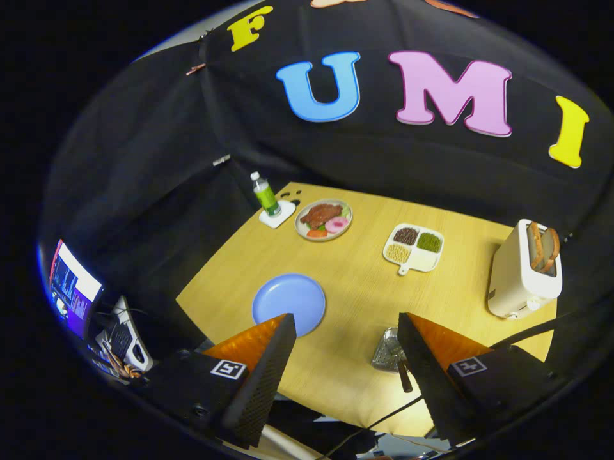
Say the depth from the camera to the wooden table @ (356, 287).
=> Looks like 49.8 centimeters.
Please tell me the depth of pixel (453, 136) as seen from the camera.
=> 45.3 centimeters from the camera.
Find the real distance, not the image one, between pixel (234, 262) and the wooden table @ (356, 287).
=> ~43.4 centimeters
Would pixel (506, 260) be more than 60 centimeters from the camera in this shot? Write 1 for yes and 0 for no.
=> 0
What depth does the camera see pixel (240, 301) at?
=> It's roughly 56.8 centimeters from the lens.
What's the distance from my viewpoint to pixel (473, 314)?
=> The camera is 32.3 centimeters from pixel (473, 314).
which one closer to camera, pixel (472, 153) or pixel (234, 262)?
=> It looks like pixel (472, 153) is nearer.
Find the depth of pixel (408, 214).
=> It's 65.0 centimeters away.
